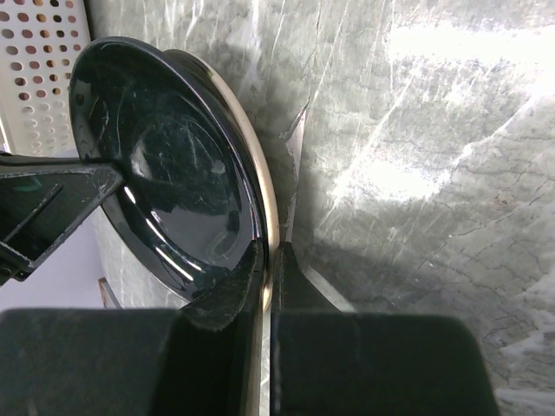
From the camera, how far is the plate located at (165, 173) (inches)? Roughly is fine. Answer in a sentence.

I'd estimate 8 inches.

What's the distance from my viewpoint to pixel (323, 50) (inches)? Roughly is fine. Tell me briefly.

Somewhere near 5 inches.

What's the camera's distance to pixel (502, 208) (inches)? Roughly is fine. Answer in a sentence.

Pixel (502, 208) sits about 3 inches away.

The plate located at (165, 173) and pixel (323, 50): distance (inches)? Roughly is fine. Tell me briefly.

Best guess: 5 inches.

